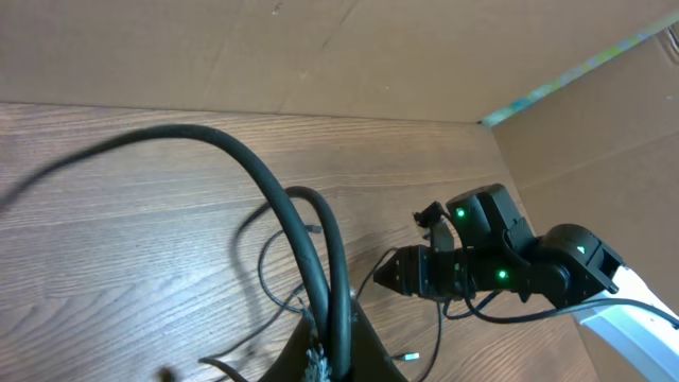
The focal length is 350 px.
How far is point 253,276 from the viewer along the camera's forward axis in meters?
0.515

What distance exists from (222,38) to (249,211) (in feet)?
0.831

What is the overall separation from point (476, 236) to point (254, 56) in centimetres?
38.3

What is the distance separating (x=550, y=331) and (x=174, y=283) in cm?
88.7

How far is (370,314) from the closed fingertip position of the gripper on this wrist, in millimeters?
539

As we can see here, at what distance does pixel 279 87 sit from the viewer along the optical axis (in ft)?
1.890

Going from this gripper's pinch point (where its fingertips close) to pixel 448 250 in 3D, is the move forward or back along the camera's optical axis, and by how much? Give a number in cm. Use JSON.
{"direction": "forward", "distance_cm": 37.0}

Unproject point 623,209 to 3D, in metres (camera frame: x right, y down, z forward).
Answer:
(0.689, 0.043, 0.831)

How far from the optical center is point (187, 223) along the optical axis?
1.612 ft

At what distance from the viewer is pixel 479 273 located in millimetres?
417

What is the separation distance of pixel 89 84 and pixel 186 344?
358 millimetres

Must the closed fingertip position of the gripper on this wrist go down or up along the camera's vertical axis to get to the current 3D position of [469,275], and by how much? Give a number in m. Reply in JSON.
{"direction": "down", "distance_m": 0.070}

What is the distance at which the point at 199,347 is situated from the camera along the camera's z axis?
1.454ft

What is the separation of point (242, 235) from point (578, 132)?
0.886 metres

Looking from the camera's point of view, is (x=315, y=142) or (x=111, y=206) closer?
(x=111, y=206)

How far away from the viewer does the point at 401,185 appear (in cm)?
76.5

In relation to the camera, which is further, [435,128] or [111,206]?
[435,128]

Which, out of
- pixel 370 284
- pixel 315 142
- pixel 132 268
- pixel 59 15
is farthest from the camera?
pixel 315 142

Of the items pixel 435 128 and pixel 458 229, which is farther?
pixel 435 128

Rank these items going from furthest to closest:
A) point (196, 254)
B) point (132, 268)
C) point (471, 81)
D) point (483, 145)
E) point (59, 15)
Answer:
point (483, 145) > point (471, 81) > point (196, 254) > point (132, 268) > point (59, 15)

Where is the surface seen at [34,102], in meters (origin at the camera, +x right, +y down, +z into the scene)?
(-0.397, -0.116, 0.443)

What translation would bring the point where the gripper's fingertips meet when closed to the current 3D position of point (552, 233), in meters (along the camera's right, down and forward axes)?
(0.235, 0.013, 0.283)

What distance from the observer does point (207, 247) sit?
1.622ft

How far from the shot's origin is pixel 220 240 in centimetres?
50.7

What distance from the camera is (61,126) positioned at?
1.477 feet

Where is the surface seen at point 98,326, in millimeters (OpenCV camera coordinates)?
(-282, 156, 396)

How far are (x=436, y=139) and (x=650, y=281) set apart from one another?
598 millimetres
